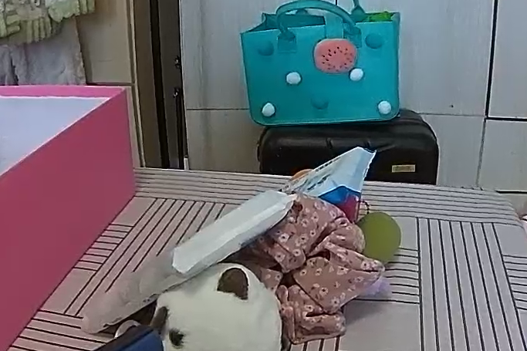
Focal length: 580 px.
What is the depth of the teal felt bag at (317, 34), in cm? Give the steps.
Real size ≈ 29.4 cm
Edge pixels: (240, 36), (398, 32)
Apparent size = √((398 − 240)² + (36 − 32)²) = 158 px
Distance = focal length × real size / apparent size = 580 × 29.4 / 158 = 107.9 cm
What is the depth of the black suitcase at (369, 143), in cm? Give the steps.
Real size ≈ 34.7 cm
Edge pixels: (260, 137), (438, 148)
Apparent size = √((438 − 260)² + (148 − 137)²) = 178 px
Distance = focal length × real size / apparent size = 580 × 34.7 / 178 = 113.1 cm
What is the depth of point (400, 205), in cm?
54.5
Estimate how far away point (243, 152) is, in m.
1.333
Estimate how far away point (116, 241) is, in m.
0.464
